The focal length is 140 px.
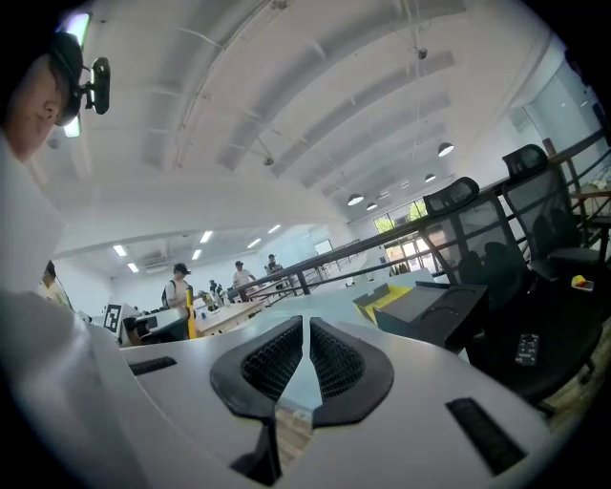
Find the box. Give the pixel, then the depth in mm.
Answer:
(419, 308), 283 mm

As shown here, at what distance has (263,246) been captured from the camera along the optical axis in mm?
6099

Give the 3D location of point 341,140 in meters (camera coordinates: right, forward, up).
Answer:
(0.943, 3.397, 2.825)

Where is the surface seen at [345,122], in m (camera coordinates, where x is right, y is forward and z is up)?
(0.936, 2.850, 2.967)

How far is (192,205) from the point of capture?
2.236 meters

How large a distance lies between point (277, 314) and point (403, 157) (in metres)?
5.953

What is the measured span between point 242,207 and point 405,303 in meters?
3.371

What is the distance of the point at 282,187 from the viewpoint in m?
4.162

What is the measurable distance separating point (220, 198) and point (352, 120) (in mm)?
3595

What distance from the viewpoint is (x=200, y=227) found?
2279 mm

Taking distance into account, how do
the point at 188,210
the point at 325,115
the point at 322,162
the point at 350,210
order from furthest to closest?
the point at 350,210
the point at 322,162
the point at 325,115
the point at 188,210

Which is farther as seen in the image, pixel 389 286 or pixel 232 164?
pixel 232 164

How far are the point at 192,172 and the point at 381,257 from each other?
27.621ft

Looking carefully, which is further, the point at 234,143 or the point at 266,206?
the point at 266,206

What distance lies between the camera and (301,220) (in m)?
4.484

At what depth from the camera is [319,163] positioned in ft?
13.438

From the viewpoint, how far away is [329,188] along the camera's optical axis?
5.382 meters

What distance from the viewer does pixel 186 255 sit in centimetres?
465.0
